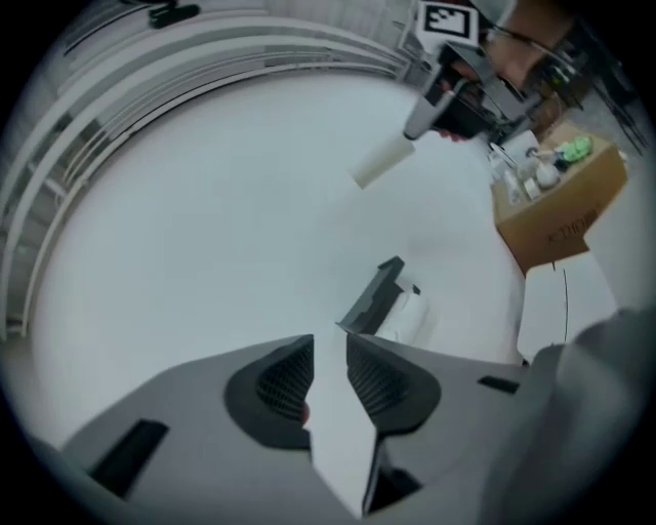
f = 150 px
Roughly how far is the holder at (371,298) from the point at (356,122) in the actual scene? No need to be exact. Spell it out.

eighty-two centimetres

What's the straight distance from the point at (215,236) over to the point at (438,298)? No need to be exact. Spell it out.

sixty-one centimetres

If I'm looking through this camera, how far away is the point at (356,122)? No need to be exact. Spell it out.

sixty centimetres

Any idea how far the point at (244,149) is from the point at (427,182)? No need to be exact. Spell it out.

seventy-two centimetres

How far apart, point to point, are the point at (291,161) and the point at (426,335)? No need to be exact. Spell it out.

sixty-four centimetres

